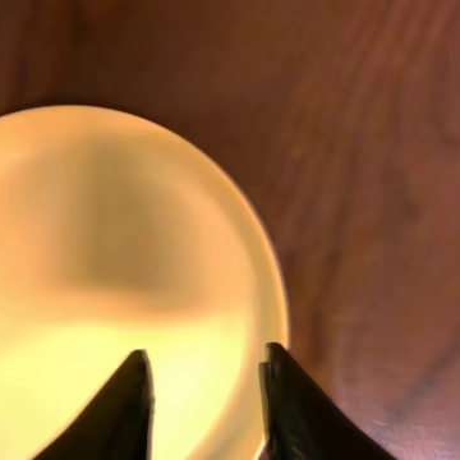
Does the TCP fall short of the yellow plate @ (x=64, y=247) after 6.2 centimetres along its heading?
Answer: Yep
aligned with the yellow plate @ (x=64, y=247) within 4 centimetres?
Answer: Nope
